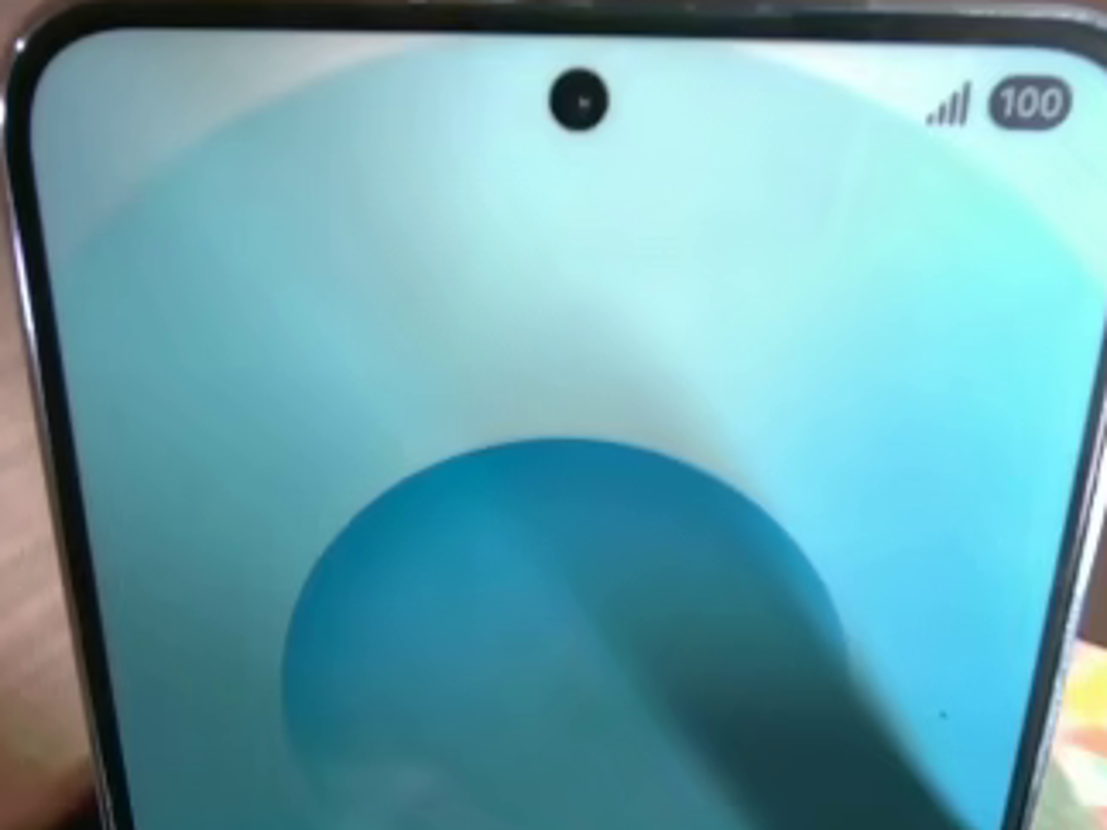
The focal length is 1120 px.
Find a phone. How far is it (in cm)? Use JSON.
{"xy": [587, 310], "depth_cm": 7.2}
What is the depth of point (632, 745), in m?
0.083
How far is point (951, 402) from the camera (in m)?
0.073
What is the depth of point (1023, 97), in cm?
6.6
